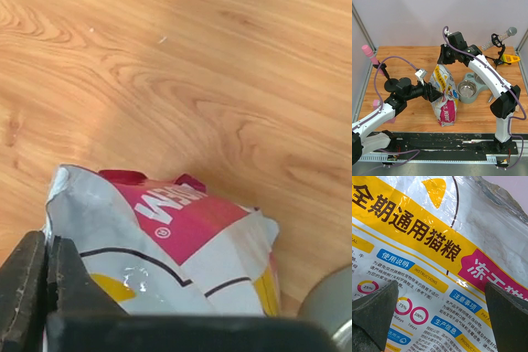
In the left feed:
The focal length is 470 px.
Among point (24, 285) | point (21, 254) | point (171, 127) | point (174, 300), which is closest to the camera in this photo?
point (24, 285)

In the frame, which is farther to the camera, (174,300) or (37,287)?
(174,300)

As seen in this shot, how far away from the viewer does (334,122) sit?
36.6 centimetres

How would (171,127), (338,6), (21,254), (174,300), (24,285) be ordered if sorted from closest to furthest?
(24,285) → (21,254) → (174,300) → (338,6) → (171,127)

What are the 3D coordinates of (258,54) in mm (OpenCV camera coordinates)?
(58, -90, 375)

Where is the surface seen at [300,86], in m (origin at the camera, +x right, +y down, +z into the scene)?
(0.086, -0.064, 0.369)

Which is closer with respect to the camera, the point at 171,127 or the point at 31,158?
the point at 171,127

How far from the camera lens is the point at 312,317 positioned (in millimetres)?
346

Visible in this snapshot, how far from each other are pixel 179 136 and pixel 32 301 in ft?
1.008

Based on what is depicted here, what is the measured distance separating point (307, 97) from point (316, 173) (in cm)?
5.5

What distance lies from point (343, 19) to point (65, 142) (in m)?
0.231

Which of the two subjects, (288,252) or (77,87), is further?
(77,87)

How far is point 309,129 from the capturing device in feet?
1.212

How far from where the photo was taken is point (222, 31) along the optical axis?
380 millimetres

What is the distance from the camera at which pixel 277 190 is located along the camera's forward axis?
0.376 metres

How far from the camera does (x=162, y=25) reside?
15.39 inches

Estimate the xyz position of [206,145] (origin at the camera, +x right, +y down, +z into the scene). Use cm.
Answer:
(2.2, -2.4, 38.7)

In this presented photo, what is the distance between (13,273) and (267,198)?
0.295 m

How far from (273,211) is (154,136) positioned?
108 millimetres

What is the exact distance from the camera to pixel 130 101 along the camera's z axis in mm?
400

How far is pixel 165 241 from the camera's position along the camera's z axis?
0.593 ft

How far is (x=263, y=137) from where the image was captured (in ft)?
1.236

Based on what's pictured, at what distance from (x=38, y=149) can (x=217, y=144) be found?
0.530 ft
